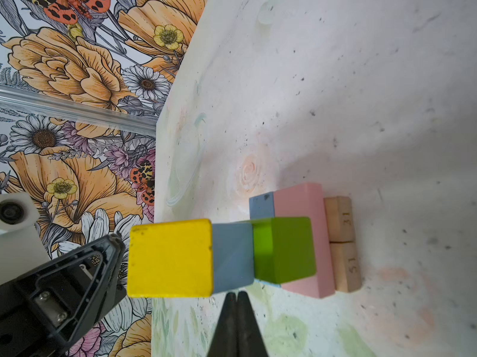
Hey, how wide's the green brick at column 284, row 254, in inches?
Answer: Maybe 1.3 inches.
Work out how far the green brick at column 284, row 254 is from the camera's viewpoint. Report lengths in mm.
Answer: That's 97 millimeters.
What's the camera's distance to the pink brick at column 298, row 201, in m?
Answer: Estimated at 0.120 meters.
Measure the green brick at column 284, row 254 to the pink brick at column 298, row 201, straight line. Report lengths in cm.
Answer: Approximately 3.5 centimeters.
